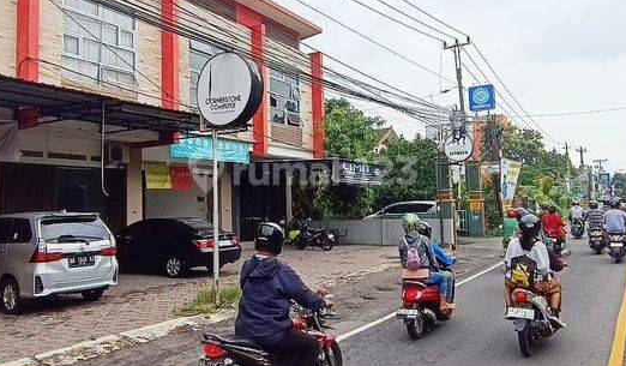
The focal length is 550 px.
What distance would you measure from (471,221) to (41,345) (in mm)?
20139

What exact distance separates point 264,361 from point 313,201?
1925 centimetres

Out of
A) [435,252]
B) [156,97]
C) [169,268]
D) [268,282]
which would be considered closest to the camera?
[268,282]

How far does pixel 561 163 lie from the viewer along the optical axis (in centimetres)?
5888

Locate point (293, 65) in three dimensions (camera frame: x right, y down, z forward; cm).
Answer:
(-76, -447, 2073)

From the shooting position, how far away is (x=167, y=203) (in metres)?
18.3

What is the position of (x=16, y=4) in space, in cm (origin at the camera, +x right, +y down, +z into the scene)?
(-680, -409, 1232)

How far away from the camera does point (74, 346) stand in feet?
22.5

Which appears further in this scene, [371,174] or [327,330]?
[371,174]

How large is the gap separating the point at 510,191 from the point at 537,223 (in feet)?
64.3

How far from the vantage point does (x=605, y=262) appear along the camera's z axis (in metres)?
13.8

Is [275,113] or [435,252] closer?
[435,252]

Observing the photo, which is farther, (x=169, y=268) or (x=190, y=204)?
(x=190, y=204)

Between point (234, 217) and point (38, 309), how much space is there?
11.4 meters

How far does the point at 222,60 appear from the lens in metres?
9.53

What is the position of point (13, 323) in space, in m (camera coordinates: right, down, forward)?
(-4.57, 2.14, 8.32)

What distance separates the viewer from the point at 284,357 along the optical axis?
13.7ft

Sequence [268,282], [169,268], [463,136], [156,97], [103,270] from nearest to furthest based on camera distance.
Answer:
[268,282], [103,270], [169,268], [156,97], [463,136]

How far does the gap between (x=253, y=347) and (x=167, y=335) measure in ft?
13.0

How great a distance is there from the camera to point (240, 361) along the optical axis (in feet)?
13.1

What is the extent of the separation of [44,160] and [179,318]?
7.40 meters

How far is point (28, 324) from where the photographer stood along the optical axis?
27.0 ft

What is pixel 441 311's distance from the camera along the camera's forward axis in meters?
7.20
